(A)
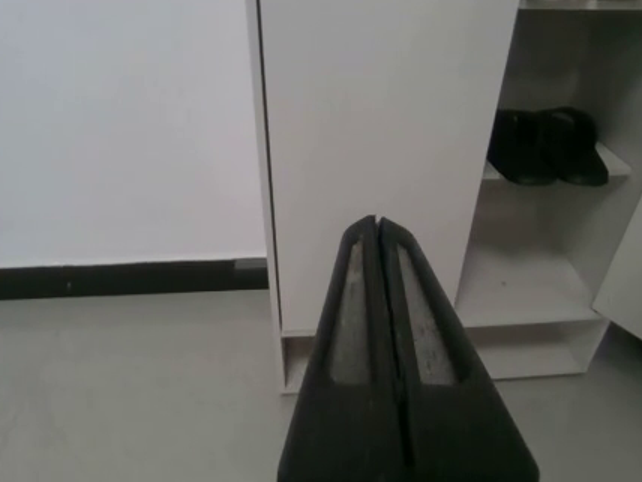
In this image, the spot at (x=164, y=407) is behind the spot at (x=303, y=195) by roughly 24 centimeters.
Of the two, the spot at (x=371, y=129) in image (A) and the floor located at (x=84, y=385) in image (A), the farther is the floor located at (x=84, y=385) in image (A).
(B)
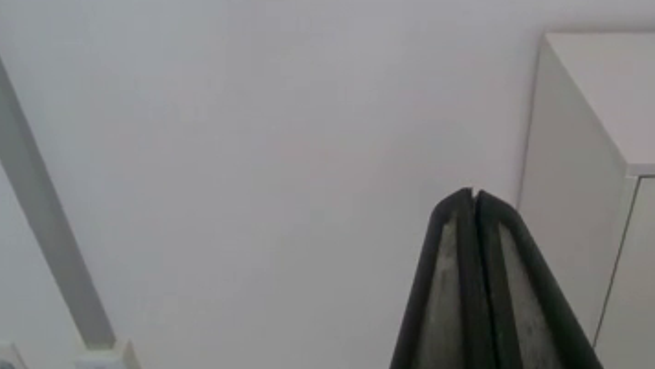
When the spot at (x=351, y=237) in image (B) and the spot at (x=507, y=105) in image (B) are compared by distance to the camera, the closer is the spot at (x=507, y=105) in image (B).
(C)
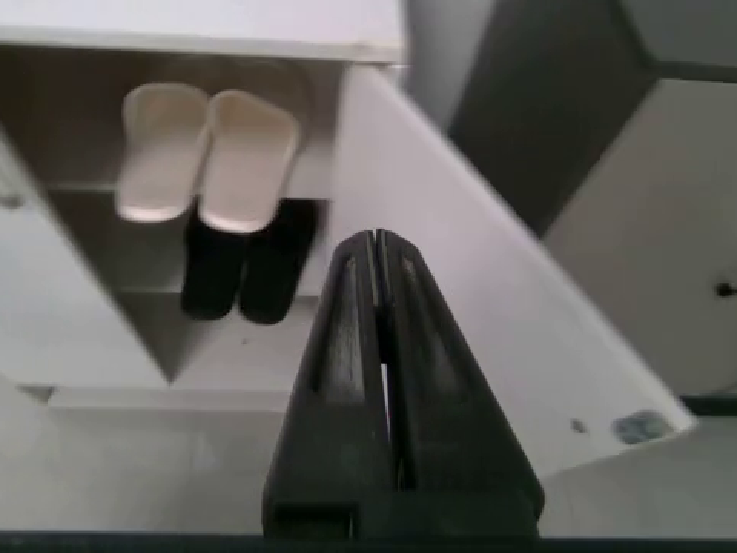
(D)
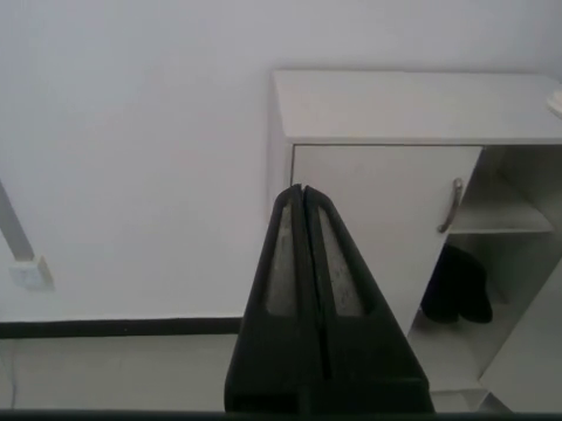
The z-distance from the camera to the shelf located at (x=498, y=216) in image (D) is 72 centimeters.
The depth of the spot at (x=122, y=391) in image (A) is 83 centimeters.
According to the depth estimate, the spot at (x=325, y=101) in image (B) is 70 centimeters from the camera.
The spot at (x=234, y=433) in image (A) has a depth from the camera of 78 centimeters.
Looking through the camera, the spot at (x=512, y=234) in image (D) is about 83 centimeters away.
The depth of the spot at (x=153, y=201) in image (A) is 89 centimeters.
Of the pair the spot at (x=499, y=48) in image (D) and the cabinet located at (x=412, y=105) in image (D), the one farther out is the spot at (x=499, y=48) in image (D).
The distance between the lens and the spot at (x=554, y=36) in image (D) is 72 centimeters.
